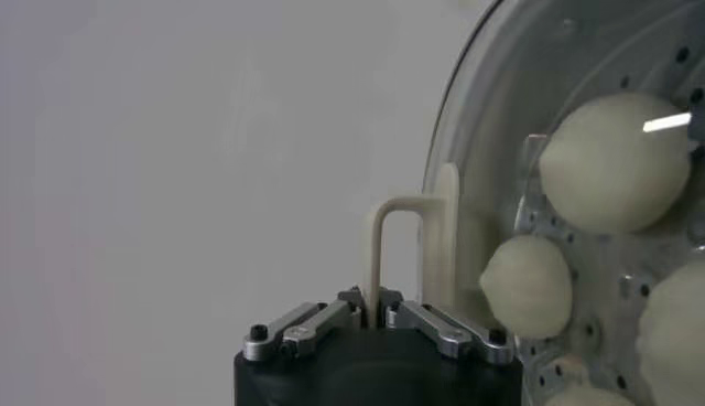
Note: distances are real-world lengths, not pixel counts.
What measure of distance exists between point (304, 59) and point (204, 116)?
167 mm

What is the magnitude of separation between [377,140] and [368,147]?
1.6 cm

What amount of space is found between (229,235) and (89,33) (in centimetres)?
34.6

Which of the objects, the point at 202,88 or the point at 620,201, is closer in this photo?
the point at 620,201

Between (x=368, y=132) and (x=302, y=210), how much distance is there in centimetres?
15.0

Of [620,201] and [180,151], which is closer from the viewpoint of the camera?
[620,201]

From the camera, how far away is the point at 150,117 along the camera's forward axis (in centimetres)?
51.4

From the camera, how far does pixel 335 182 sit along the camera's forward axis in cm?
53.9

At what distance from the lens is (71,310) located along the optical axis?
52.5 centimetres

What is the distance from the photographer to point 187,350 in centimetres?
52.7

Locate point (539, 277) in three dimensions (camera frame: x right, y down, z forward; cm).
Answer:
(12.7, 5.0, 24.7)

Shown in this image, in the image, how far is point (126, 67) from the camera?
51.0 cm

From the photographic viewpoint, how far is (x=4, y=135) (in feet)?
1.663

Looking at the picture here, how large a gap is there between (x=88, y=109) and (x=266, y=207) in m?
0.284

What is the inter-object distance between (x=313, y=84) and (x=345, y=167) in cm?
12.7

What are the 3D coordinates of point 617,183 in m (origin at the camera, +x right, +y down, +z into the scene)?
(0.156, -0.012, 0.213)

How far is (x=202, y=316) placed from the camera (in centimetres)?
52.9

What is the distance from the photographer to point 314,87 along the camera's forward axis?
0.523m

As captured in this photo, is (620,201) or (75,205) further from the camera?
(75,205)

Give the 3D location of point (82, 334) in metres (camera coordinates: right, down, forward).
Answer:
(-0.398, 0.190, 0.525)

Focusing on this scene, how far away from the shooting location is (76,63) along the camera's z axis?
1.663ft
